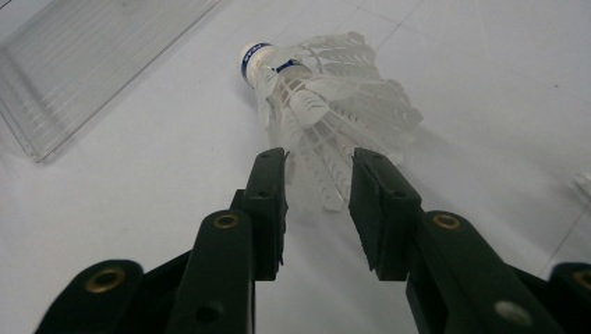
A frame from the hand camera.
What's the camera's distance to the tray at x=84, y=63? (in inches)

9.0

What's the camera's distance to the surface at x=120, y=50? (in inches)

8.9

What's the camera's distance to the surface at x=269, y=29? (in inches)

8.0

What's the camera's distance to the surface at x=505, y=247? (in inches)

4.9

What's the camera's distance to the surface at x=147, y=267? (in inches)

6.1

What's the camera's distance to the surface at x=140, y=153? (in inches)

7.2

